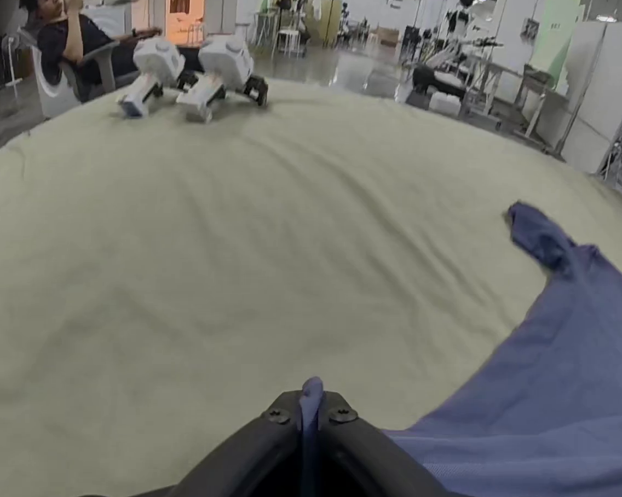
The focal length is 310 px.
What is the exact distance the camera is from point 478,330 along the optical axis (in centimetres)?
26.8

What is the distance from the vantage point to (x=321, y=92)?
86.3 centimetres

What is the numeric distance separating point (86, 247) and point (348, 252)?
0.288 m

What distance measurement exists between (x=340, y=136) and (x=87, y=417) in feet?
1.941

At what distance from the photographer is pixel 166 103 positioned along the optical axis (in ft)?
2.250

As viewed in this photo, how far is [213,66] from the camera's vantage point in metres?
0.581

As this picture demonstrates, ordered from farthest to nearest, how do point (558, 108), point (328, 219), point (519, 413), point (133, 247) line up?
1. point (558, 108)
2. point (328, 219)
3. point (133, 247)
4. point (519, 413)

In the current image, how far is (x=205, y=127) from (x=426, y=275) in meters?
0.495

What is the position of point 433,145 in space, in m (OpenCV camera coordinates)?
(0.277, -0.237, 0.647)

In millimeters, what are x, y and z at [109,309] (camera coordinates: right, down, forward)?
(-176, 52, 231)

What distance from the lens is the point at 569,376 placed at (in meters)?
0.204

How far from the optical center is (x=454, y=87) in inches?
126.03

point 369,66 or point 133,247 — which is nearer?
point 133,247

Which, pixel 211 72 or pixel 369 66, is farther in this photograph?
pixel 369 66

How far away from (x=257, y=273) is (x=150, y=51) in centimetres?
65.2

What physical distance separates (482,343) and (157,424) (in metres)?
0.281

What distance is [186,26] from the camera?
17.615 ft

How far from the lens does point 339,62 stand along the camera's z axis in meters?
4.624

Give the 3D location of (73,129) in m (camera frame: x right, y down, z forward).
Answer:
(-0.539, -0.276, 0.538)

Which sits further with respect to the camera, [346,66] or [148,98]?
[346,66]

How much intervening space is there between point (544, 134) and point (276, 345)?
14.326 feet

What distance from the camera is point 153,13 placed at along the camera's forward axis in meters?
5.009

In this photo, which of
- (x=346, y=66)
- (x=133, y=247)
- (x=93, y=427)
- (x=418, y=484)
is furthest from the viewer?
(x=346, y=66)
